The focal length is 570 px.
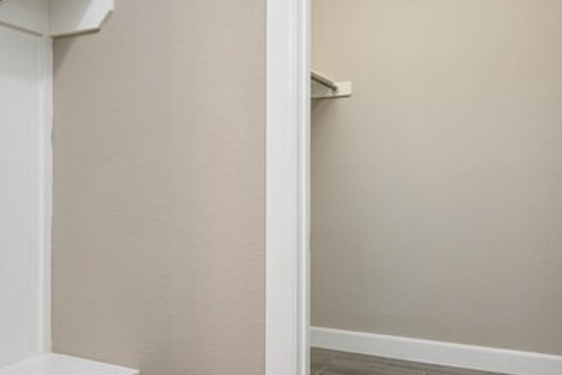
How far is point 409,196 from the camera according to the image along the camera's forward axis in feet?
11.1

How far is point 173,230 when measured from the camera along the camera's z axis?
1648 mm

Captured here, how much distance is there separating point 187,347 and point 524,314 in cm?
219

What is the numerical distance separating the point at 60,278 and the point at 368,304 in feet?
6.97

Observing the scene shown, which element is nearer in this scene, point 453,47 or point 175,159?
point 175,159

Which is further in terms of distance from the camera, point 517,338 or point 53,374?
point 517,338

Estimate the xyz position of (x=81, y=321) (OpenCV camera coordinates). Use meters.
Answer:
(-0.64, 0.43, 1.77)

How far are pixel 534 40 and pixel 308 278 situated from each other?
7.36 ft

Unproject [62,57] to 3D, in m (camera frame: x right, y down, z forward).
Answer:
(-0.71, -0.42, 1.82)

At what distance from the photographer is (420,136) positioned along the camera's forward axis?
3.37 m

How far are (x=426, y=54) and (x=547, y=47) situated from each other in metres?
0.60

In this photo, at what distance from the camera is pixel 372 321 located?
11.4 ft

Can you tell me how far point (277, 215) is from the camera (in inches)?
59.6

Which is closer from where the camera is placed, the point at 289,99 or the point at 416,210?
the point at 289,99

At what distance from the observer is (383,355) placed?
344 centimetres

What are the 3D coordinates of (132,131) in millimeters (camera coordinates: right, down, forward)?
(-452, -168, 1702)

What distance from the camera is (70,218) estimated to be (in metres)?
1.80

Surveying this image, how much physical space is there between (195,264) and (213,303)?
0.39ft

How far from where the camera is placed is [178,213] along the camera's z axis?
1644 millimetres

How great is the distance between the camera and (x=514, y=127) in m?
3.18

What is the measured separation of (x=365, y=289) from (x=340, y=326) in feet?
0.94
